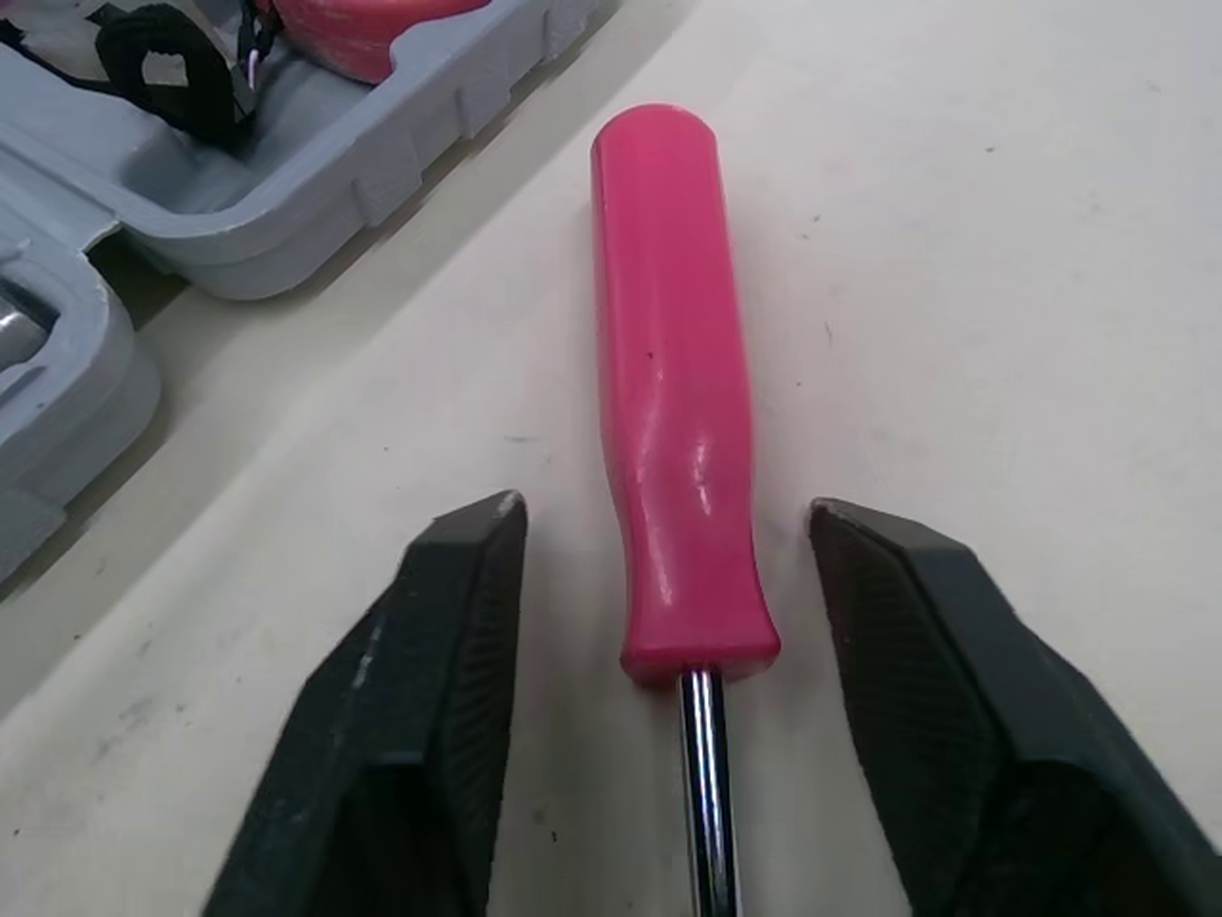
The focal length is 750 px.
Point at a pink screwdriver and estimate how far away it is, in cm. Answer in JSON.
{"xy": [673, 362], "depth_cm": 9.8}
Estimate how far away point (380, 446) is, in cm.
11.0
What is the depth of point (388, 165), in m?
0.118
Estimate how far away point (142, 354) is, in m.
0.104
